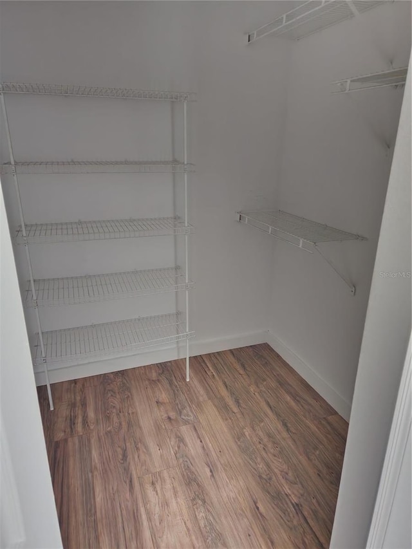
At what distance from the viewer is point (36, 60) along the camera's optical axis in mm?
1930

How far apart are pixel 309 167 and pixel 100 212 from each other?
1322 millimetres

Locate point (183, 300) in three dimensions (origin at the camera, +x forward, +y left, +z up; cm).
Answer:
(265, 16, -18)

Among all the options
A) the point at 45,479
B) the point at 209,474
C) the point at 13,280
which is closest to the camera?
the point at 13,280

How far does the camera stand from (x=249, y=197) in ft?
8.53

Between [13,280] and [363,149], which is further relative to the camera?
[363,149]

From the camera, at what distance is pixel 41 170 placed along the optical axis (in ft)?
6.83

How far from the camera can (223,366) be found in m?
2.71

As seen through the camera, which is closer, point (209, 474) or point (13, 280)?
point (13, 280)

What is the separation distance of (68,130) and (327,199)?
5.01ft

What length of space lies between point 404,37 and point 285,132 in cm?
96

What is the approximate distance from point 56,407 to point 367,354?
1.88 meters

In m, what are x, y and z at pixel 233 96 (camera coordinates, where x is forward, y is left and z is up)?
(2.35, -0.17, 1.11)

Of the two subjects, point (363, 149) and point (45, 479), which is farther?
point (363, 149)

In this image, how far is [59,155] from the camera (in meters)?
2.10

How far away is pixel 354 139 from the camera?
6.45 ft

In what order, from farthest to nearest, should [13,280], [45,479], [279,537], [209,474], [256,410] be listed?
[256,410] > [209,474] > [279,537] > [45,479] > [13,280]

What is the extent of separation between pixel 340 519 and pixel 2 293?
135cm

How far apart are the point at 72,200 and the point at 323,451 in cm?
198

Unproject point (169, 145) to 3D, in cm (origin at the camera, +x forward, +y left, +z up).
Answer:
(230, 22, 79)

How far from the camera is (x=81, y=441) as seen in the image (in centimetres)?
202

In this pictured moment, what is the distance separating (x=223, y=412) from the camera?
2264 millimetres

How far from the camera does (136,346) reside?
249 centimetres
